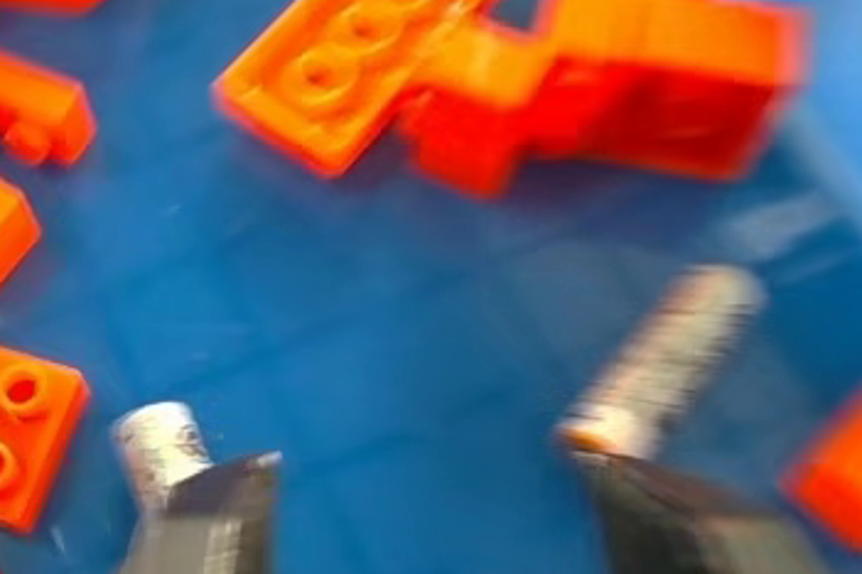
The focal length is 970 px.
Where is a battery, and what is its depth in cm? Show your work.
Position in the image: (674, 361)
Opposite edges: (630, 336), (699, 386)
Apparent size = sqrt((699 - 630)**2 + (386 - 336)**2) = 85 px
Actual size ~ 1.5 cm
Depth = focal length * actual size / apparent size = 970 * 1.5 / 85 = 17.1 cm
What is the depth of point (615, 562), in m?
0.095
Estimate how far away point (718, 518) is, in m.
0.077
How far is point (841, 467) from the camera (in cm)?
15.9
